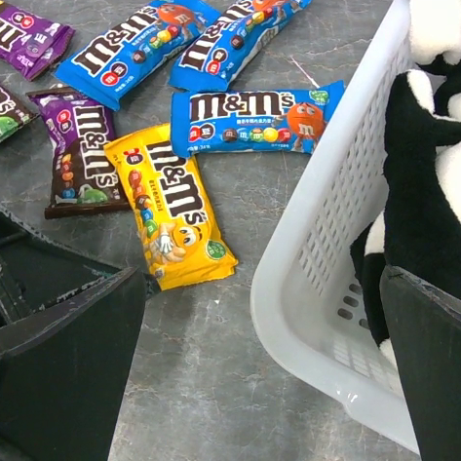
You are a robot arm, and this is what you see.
<question>Moving the yellow candy bag at (189, 256) toward the white basket at (306, 297): is that a move to the left or to the right in this view?</question>
<answer>Right</answer>
<question>which direction does the white basket at (306, 297) need to be dragged to reach the blue packet at (123, 56), right or left?</question>
<answer>Left</answer>
<question>Moving the dark purple candy bag at (19, 37) horizontally to reach the blue packet at (123, 56): right or left?</question>
<answer>Right</answer>
<question>fingertips past the dark purple candy bag at (19, 37) after moving the gripper 62 cm forward?</question>
<answer>Yep</answer>
<question>On the screen, to get to the yellow candy bag at (189, 256), which vertical direction does the blue packet at (123, 56) need to take?</question>
<answer>Down</answer>
